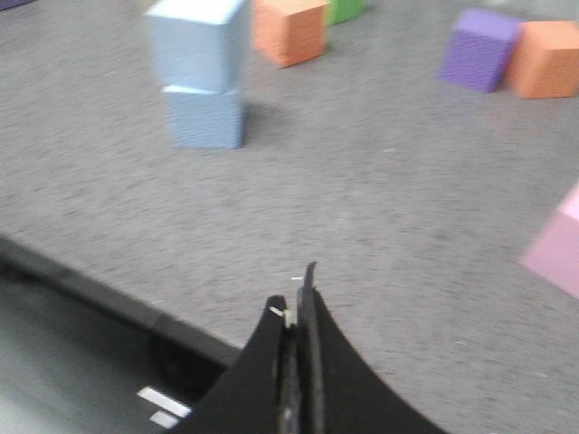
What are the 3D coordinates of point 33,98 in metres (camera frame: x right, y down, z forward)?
(-0.261, -0.112, 0.463)

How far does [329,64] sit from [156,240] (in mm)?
313

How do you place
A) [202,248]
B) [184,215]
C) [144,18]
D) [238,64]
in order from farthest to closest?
1. [144,18]
2. [238,64]
3. [184,215]
4. [202,248]

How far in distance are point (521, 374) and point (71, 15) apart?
0.641 meters

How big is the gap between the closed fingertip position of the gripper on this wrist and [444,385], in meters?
0.196

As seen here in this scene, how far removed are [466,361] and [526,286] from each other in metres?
0.083

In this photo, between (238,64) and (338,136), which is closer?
(238,64)

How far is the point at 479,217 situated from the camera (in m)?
0.370

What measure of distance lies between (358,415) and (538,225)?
0.359 metres

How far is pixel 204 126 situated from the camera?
1.315ft

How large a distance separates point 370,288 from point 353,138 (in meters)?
0.173

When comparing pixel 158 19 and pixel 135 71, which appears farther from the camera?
pixel 135 71

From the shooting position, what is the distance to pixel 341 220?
36.1 cm

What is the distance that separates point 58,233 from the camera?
0.342 meters

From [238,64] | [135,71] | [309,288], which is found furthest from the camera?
[135,71]

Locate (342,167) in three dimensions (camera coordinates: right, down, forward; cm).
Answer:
(5.1, -3.5, 40.6)

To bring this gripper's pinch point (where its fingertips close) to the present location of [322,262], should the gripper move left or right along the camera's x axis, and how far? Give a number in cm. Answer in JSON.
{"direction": "right", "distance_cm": 2.4}

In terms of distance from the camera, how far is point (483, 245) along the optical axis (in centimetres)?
34.9

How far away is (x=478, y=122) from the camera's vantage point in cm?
46.3

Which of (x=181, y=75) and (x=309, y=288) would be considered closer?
(x=309, y=288)

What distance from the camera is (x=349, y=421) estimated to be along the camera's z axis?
63 mm

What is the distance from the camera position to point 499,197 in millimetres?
387

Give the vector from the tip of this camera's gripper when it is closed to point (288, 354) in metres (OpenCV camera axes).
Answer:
(-0.003, -0.004, -0.032)

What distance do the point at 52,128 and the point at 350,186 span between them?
0.944 ft

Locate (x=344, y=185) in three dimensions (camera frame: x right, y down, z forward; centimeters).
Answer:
(5.0, -1.8, 39.0)

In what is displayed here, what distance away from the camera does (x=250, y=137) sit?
432 millimetres

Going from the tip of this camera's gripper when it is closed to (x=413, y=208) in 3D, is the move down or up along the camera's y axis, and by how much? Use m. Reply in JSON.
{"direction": "up", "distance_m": 0.030}
